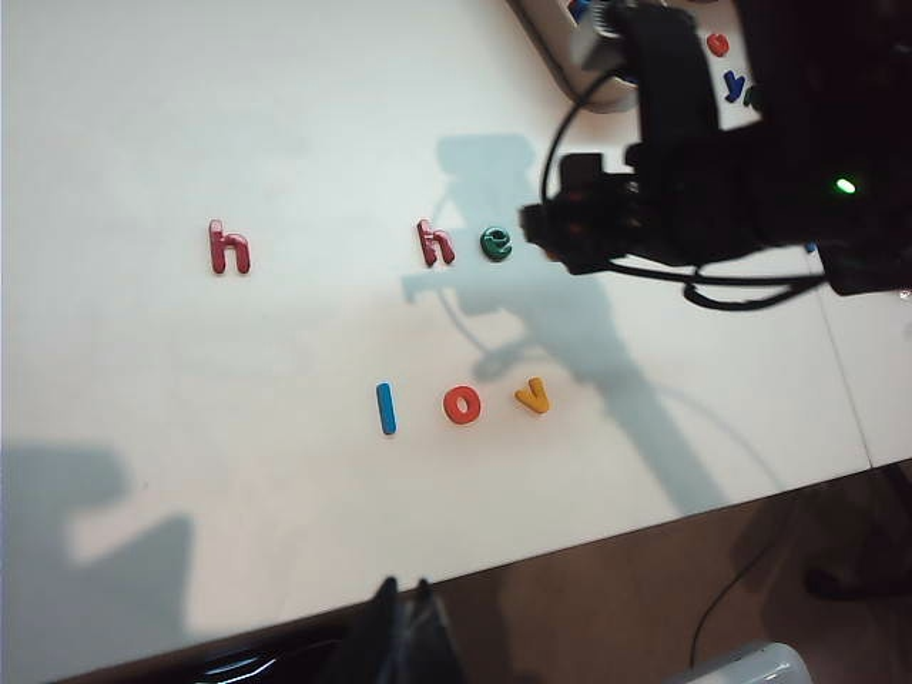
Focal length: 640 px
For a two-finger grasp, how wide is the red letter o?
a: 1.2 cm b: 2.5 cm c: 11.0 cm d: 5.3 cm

b

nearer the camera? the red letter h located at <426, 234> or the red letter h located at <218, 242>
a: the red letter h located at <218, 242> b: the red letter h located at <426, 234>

a

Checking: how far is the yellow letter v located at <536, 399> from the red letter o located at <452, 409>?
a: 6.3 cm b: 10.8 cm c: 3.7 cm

a

